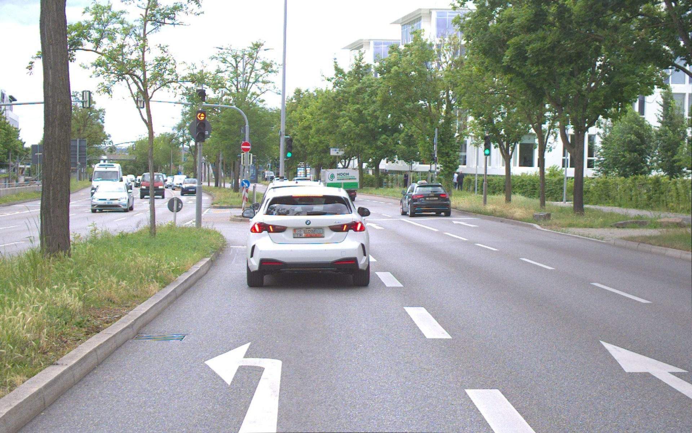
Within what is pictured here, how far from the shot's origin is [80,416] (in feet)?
26.7

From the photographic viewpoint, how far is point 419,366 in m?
10.3

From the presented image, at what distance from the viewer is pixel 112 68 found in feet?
82.4

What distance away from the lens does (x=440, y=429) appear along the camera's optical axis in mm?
7777

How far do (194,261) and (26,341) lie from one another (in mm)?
11403

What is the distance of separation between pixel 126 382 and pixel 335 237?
8303 mm

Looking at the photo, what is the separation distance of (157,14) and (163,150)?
2.96 meters

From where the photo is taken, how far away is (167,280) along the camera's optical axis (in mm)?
16550

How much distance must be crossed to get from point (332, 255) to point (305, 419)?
9432 mm

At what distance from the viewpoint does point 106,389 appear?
30.0ft

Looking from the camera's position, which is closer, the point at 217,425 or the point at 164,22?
the point at 217,425

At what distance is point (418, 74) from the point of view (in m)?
76.0

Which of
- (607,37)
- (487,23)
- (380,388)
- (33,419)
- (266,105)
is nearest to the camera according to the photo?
(33,419)

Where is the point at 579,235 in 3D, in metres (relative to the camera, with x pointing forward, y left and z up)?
(33.73, -6.45, -0.64)

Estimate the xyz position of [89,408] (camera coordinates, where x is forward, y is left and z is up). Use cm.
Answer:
(846, 174, -133)

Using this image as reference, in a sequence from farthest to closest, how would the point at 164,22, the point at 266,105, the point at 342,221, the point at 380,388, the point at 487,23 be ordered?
1. the point at 266,105
2. the point at 487,23
3. the point at 164,22
4. the point at 342,221
5. the point at 380,388

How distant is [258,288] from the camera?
17945 mm

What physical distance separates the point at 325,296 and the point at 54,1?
5.50 meters

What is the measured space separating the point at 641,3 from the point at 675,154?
42151 millimetres

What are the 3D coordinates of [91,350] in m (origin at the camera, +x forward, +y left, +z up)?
(10.10, 2.07, -1.13)

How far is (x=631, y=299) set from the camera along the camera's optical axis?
16260mm

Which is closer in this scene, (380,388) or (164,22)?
(380,388)

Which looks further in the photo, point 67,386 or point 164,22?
point 164,22
